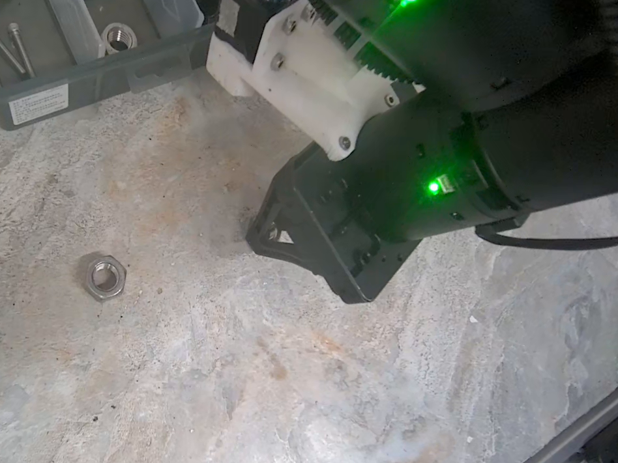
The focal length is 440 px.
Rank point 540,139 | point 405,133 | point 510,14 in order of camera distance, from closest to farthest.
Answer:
1. point 510,14
2. point 540,139
3. point 405,133

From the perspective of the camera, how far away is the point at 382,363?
337 mm

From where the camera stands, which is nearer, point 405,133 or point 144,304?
point 405,133

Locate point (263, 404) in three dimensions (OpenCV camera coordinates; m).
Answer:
(-0.031, 0.105, 0.282)

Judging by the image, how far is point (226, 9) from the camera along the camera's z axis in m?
0.228

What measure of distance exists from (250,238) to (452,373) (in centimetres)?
18.4

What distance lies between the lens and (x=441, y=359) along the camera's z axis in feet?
1.195

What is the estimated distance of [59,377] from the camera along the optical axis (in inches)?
8.67

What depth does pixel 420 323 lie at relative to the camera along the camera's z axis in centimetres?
36.3

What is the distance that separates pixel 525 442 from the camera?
38.3cm

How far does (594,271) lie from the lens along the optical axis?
0.474 meters

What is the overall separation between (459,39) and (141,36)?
237 millimetres

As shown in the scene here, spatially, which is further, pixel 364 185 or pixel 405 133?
pixel 364 185

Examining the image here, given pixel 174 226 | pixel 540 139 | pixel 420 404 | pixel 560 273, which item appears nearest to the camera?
pixel 540 139

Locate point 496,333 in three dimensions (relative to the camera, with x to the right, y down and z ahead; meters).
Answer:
(0.138, 0.077, 0.398)

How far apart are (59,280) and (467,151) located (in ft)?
0.700

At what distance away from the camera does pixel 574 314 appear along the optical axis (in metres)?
0.447

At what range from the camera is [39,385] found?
21.3 centimetres

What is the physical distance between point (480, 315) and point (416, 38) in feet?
0.949

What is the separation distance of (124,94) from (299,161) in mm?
154

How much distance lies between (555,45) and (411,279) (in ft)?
0.786

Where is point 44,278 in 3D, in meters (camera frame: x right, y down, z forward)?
(-0.156, 0.026, 0.229)

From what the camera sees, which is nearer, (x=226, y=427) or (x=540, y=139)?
(x=540, y=139)
